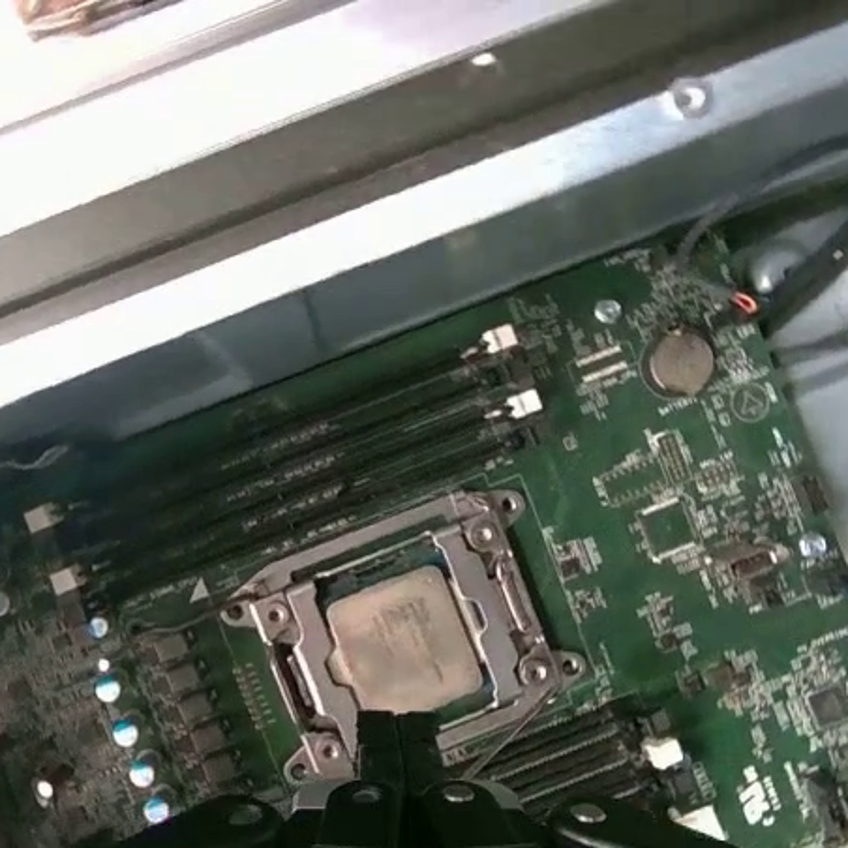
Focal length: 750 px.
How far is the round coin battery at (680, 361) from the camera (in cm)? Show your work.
True span ≈ 2.2 cm
Endpoints: (646, 361), (715, 361)
Span in pixels = 715 - 646 = 69 px
Depth = focal length · true span / span in pixels = 750 · 2.2 / 69 = 23.9 cm
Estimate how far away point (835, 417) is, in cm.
25.2
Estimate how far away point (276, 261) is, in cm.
8.8
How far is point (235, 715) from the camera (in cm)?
23.8
